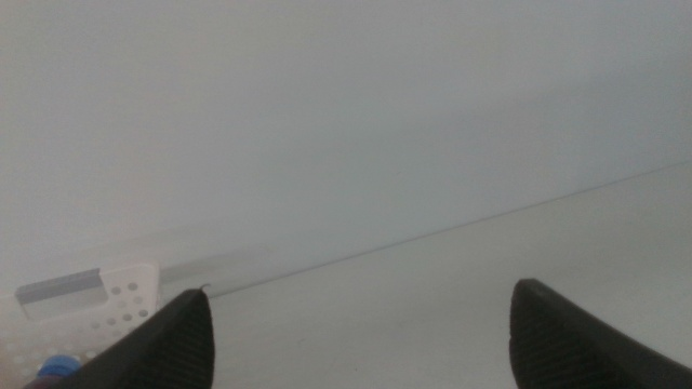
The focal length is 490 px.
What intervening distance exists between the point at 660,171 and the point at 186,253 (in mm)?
696

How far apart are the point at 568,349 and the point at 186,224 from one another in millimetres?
539

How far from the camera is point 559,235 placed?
652 mm

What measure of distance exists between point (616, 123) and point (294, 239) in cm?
48.5

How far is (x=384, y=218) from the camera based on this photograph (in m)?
0.666

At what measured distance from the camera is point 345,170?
2.005 ft

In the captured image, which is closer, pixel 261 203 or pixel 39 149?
pixel 39 149

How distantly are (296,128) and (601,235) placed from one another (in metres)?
0.415

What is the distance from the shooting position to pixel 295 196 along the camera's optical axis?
0.607m

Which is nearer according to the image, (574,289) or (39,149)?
(39,149)

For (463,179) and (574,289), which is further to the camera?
(463,179)

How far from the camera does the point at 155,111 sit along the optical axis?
50.7 centimetres

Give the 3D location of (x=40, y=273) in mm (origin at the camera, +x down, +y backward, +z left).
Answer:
(90, -552, 343)

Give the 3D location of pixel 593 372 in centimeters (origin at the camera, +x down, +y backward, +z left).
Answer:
(3.1, -8.4, -4.2)

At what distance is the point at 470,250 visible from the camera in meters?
0.655

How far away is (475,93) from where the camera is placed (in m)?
0.616

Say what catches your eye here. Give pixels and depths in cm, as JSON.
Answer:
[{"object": "blue cap", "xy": [56, 367], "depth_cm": 44.9}]

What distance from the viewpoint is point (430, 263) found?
2.111 ft
